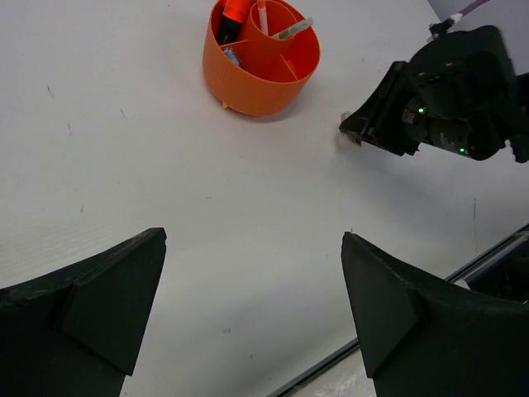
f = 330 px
In which direction and by how much should the end effector translate sideways to align with the orange-ended highlighter seen at (235, 12)? -> Just about 3.2 cm to the left.
how far ahead along the gripper direction is the orange-ended highlighter seen at (235, 12) -> I'd say 34.7 cm.
Let me know the depth of the round orange container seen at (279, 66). -> I'd say 41.4 cm.
I'm aiming for the round orange container: left or right from here? -> That's right.
